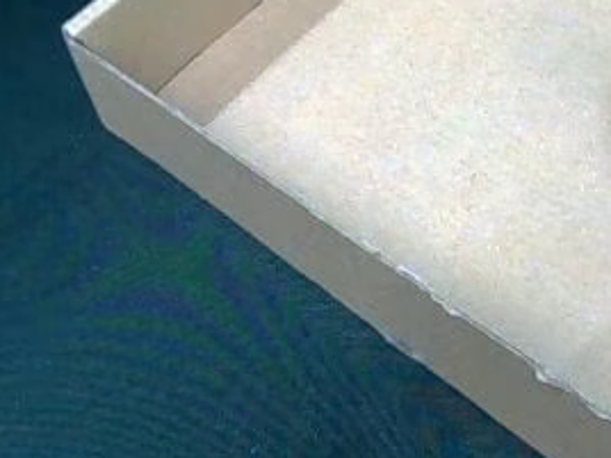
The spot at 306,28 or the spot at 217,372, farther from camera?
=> Looking at the spot at 306,28 and the spot at 217,372, the one further back is the spot at 306,28.
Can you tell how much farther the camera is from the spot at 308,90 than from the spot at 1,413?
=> The spot at 308,90 is farther from the camera than the spot at 1,413 by 5.0cm.
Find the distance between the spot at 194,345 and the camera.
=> From the viewpoint of this photo, the spot at 194,345 is 23.1cm away.
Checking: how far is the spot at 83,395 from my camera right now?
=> The camera is separated from the spot at 83,395 by 22.5cm.
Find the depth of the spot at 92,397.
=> By my estimate, the spot at 92,397 is 22.4cm from the camera.
